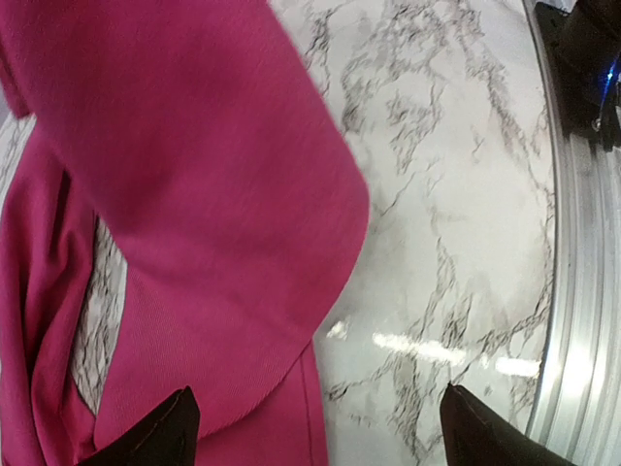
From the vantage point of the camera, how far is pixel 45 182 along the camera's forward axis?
0.196m

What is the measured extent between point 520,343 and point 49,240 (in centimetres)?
33.6

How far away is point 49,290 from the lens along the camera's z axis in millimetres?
191

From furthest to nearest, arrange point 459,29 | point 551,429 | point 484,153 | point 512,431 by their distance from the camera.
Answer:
point 459,29
point 484,153
point 551,429
point 512,431

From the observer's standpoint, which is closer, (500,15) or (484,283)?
(484,283)

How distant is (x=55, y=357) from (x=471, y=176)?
338mm

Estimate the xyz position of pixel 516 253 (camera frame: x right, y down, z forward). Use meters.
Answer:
(0.132, 0.009, 0.188)

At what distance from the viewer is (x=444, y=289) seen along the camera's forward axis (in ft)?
0.620

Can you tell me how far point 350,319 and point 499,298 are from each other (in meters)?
0.096

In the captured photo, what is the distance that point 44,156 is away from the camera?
0.662 ft

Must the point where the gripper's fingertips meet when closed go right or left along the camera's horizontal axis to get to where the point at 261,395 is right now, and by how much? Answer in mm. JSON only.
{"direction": "left", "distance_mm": 33}

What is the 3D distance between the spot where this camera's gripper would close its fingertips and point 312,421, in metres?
0.096

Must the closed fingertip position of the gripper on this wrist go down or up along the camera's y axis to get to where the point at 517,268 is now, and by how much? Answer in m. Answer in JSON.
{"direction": "up", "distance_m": 0.034}

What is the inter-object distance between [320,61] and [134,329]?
25.5cm

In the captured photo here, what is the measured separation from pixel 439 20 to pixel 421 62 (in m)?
0.072

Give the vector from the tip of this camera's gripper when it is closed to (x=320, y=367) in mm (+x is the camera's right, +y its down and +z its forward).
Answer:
(1, 23, 93)

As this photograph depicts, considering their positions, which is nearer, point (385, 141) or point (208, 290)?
point (208, 290)

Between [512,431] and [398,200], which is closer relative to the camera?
[512,431]

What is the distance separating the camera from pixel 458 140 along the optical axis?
0.708ft

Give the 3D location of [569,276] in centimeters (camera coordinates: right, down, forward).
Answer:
(17.4, 2.5, 17.9)

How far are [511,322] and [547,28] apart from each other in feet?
1.020

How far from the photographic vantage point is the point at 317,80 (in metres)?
0.247

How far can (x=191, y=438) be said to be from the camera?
0.086 metres

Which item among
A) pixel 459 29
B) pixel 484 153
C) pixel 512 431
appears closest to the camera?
pixel 512 431

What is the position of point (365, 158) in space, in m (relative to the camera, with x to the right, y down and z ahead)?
(0.034, -0.056, 0.220)

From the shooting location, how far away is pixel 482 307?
18.3cm

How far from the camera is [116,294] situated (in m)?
0.217
